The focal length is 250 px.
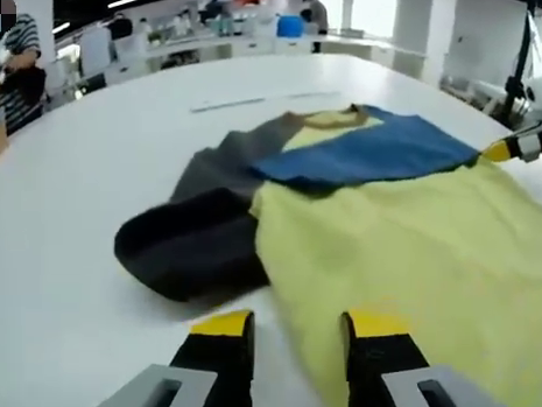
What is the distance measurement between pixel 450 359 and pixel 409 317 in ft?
0.130

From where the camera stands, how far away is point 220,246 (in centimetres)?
14.1

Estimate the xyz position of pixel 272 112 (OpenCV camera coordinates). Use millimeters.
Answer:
(0, -138, 360)

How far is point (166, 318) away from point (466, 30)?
4.998 meters

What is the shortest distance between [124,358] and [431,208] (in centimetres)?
26.6

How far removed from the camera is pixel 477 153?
249 millimetres

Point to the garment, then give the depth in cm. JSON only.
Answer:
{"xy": [402, 236], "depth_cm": 16.4}

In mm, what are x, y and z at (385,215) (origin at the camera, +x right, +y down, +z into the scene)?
(89, 9, 180)

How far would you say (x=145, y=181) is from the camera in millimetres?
237

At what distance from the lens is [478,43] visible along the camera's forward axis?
2.294 m

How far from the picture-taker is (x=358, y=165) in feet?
0.743

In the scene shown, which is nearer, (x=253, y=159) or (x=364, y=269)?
(x=364, y=269)

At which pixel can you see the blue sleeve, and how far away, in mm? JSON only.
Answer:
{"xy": [375, 152], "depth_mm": 251}

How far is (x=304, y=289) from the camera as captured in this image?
0.131 metres

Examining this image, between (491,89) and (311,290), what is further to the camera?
(491,89)

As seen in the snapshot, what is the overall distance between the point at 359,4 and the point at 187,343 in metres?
6.037

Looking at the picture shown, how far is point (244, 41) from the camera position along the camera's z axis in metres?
1.900

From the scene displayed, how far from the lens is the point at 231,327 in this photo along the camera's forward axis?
0.094 metres

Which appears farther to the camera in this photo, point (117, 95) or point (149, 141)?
point (117, 95)

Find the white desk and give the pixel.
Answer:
[54,282]

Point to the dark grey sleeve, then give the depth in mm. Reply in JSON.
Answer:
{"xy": [187, 243], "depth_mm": 139}
